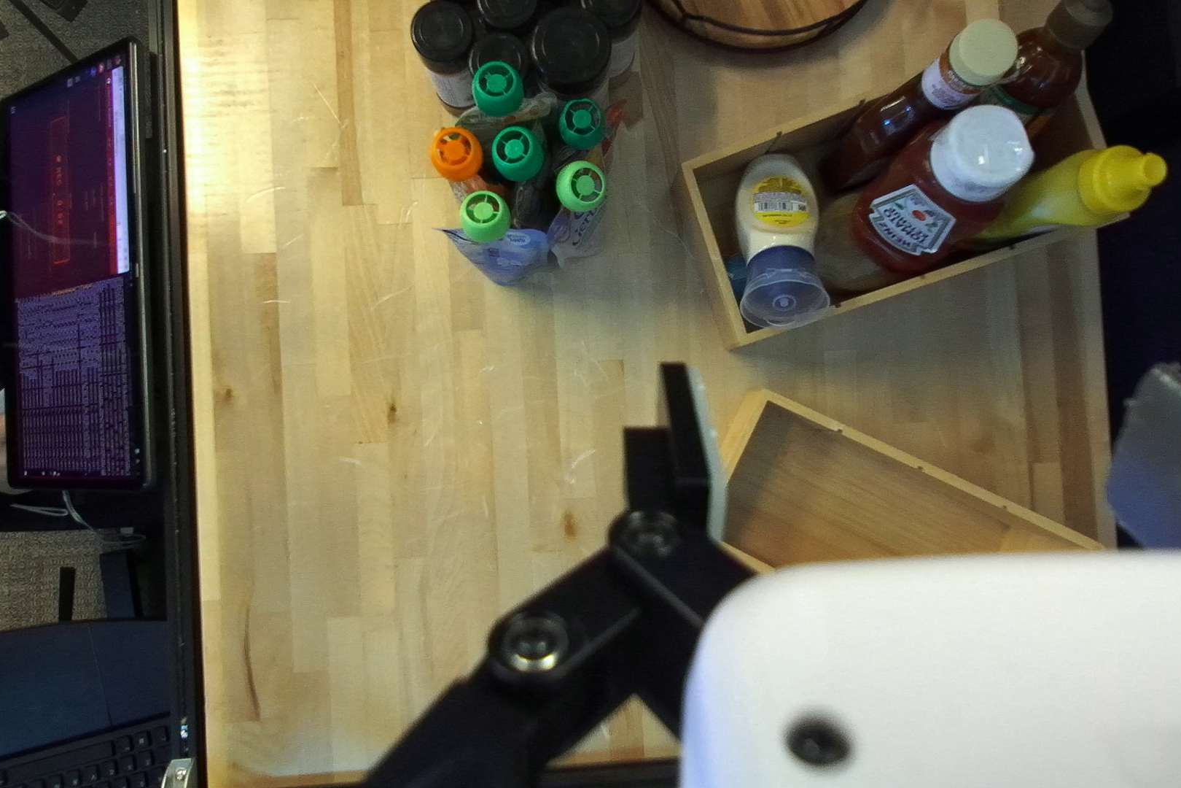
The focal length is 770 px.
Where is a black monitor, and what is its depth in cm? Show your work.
Location: (71, 276)
Edges: (71, 69), (78, 487)
Span in pixels = √((78 - 71)² + (487 - 69)²) = 418 px
Real span ≈ 35.3 cm
Distance from the camera = focal length × real span / span in pixels = 770 × 35.3 / 418 = 65.0 cm
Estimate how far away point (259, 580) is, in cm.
62.5
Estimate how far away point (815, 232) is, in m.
0.566
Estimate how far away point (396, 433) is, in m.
0.631
